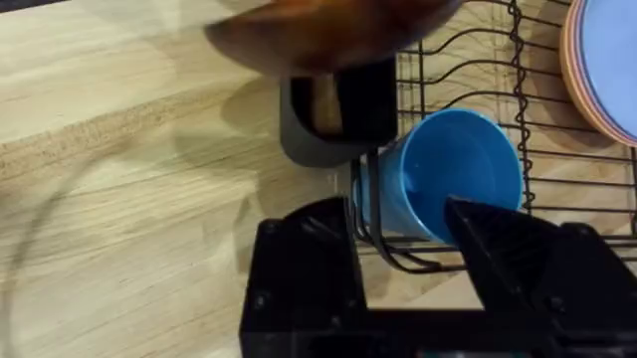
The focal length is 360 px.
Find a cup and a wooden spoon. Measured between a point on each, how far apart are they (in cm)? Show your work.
Cup: pixel (454, 159), depth ~ 24.4 cm
Wooden spoon: pixel (295, 36), depth ~ 6.2 cm
Offset in the image plane ~ 9.8 cm
Depth offset = 24.4 - 6.2 = 18.2 cm
Straight-line distance = sqrt(offset in the image plane**2 + depth offset**2) = sqrt(9.8**2 + 18.2**2) = 20.7 cm
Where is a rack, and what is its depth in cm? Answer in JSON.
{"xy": [408, 253], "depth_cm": 30.9}
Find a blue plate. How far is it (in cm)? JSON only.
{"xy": [609, 16], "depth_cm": 36.9}
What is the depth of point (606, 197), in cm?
39.3
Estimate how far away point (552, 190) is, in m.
0.372
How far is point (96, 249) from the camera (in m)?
0.249
